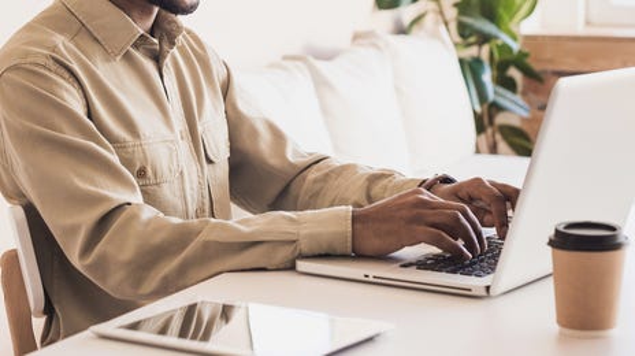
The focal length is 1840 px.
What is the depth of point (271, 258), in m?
2.54
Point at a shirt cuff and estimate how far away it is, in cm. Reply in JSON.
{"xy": [326, 232], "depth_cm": 253.9}
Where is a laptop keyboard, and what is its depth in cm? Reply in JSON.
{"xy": [461, 266], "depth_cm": 249.1}
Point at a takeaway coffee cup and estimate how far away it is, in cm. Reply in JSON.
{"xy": [587, 275], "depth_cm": 220.5}
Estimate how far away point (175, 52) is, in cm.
300.2
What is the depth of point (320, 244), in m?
2.54
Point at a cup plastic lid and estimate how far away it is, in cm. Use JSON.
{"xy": [587, 236], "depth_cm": 219.6}
